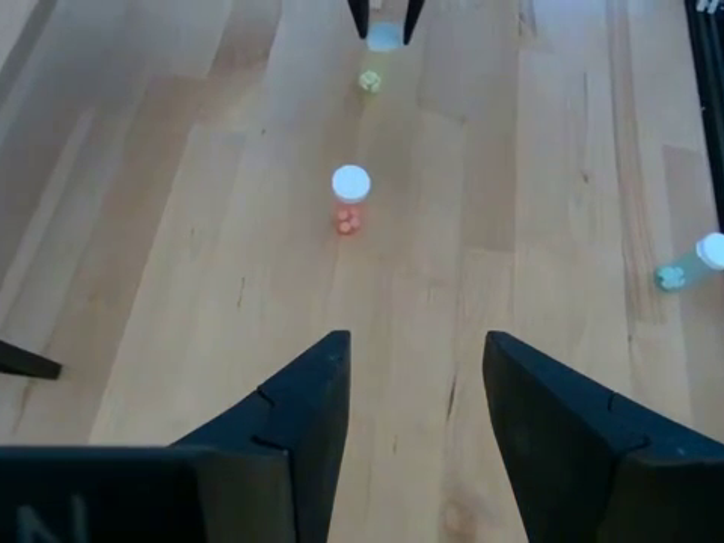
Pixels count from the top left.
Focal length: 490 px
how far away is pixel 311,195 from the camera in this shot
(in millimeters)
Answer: It's about 405 millimeters away.
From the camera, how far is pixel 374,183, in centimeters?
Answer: 41.5 centimeters from the camera.
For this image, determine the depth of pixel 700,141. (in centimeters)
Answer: Around 46.6 centimeters.
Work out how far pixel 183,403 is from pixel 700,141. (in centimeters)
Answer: The distance is about 51.9 centimeters.
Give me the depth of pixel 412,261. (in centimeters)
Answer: It's 39.0 centimeters away.
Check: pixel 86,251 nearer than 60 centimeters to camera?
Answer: Yep.
